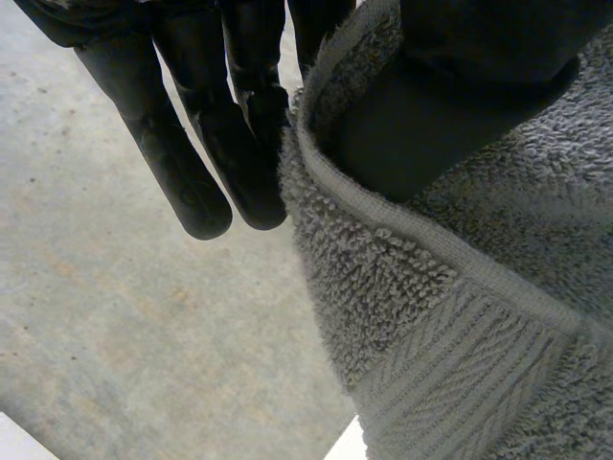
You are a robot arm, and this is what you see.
depth reading for the spot at pixel (81,270): 67.0 cm
the spot at pixel (92,192) camera distance: 69.1 cm
depth to the spot at pixel (112,195): 69.7 cm
lens-to-spot at pixel (254,246) distance: 74.2 cm
lens-to-spot at pixel (129,348) distance: 67.1 cm
spatial distance the spot at pixel (254,246) to the spot at pixel (129,348): 28.9 cm
depth of the spot at pixel (104,154): 70.3 cm
